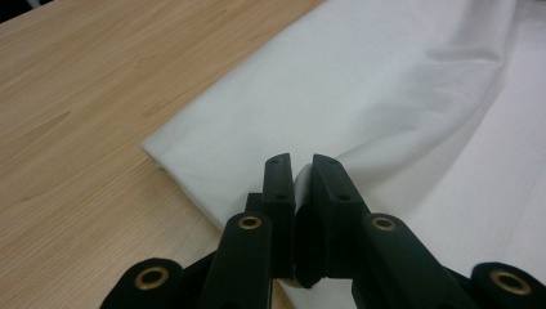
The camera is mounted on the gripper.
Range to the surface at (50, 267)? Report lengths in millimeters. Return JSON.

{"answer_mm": 149}

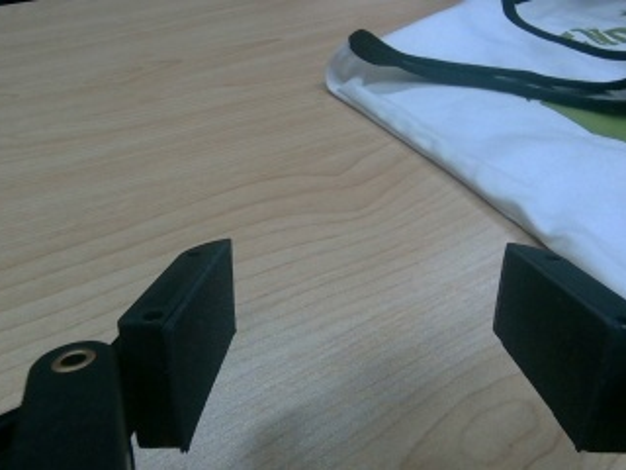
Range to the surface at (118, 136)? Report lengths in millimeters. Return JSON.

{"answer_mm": 225}

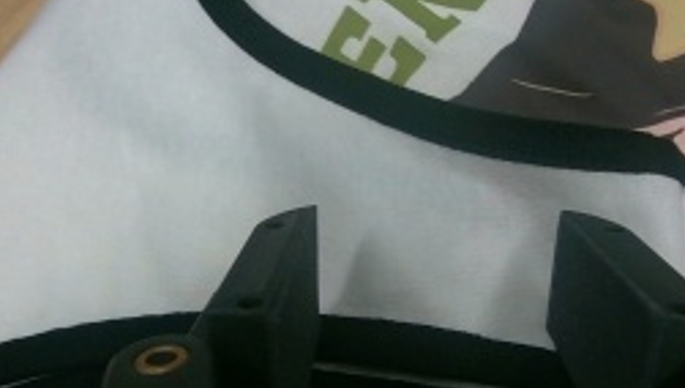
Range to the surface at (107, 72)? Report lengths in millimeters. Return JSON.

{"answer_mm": 145}

